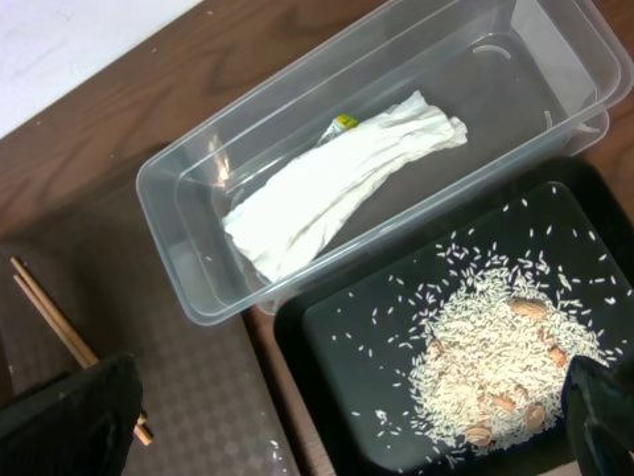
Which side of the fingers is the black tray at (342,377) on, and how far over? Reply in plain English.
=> Roughly 4 mm left.
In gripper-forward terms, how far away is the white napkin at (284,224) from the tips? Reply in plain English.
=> Around 250 mm to go.
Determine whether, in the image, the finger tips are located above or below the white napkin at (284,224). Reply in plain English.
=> The finger tips appear below the white napkin at (284,224) in the image.
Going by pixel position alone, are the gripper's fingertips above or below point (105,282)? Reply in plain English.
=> In the image, the gripper's fingertips are below point (105,282).
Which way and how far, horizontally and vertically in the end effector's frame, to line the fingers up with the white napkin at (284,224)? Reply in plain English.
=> Move 52 mm left and 65 mm down.
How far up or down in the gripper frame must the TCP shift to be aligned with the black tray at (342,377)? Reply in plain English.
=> The gripper should go 190 mm down.
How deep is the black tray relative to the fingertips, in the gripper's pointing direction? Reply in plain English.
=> Approx. 211 mm.
